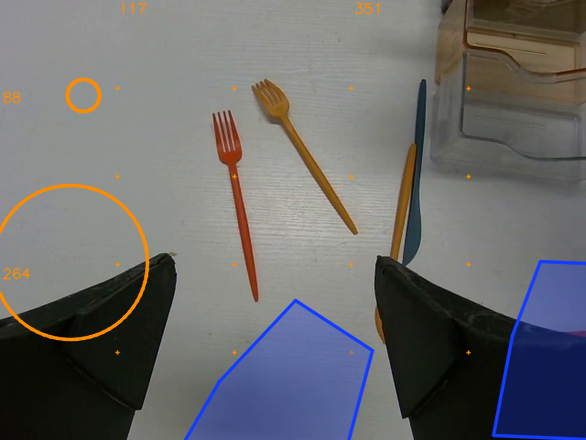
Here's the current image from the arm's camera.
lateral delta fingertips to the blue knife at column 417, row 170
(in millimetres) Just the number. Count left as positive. -131
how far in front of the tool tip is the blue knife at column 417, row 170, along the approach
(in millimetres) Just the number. 179
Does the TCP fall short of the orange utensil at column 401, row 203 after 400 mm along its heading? no
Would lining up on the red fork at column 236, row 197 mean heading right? no
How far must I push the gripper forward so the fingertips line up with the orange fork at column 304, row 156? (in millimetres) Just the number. 187
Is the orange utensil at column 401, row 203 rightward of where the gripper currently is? yes
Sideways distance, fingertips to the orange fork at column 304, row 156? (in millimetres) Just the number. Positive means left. -21
